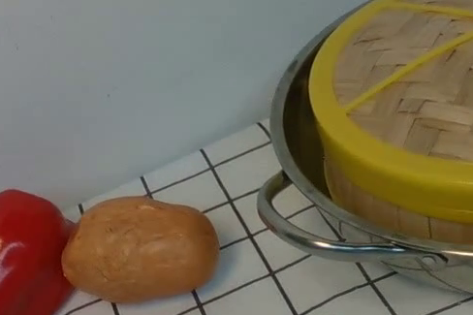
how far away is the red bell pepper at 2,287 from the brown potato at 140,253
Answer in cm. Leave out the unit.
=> 8
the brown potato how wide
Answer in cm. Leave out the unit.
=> 6
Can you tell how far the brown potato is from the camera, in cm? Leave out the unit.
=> 49
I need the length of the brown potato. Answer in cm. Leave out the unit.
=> 9
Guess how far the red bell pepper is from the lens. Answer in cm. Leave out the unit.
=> 50
